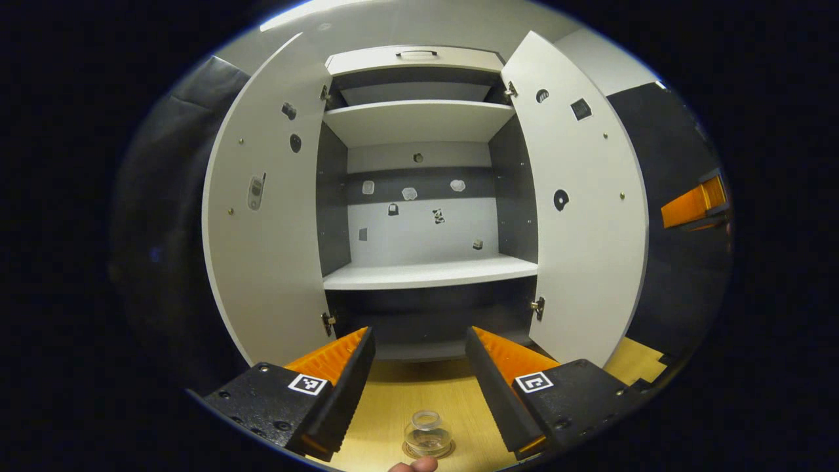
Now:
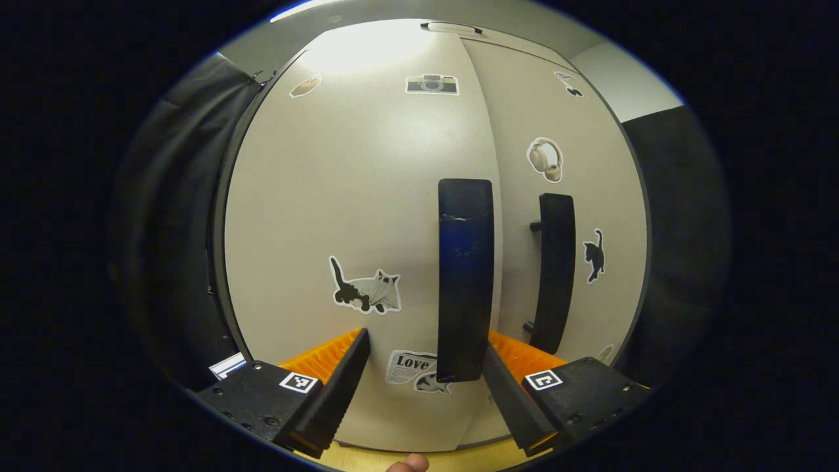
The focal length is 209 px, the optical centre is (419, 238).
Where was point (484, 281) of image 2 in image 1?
moved
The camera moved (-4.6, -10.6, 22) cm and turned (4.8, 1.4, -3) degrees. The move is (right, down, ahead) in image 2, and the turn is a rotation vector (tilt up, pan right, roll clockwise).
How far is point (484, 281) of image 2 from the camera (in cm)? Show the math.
In image 1: it moved, so can't triangulate
Estimated depth ≈ 10.5 cm
